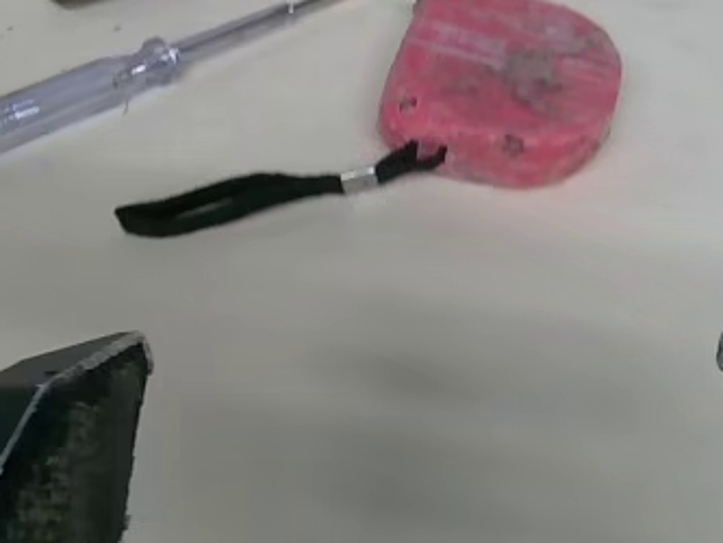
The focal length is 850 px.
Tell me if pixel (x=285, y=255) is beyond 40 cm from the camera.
no
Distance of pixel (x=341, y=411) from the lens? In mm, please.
It's about 178 mm away.
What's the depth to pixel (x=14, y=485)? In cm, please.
6.4 cm.
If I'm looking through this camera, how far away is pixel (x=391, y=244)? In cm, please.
It's 21.4 cm away.
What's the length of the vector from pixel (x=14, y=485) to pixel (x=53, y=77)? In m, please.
Best guess: 0.204 m.
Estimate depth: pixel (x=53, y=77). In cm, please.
The depth is 24.5 cm.
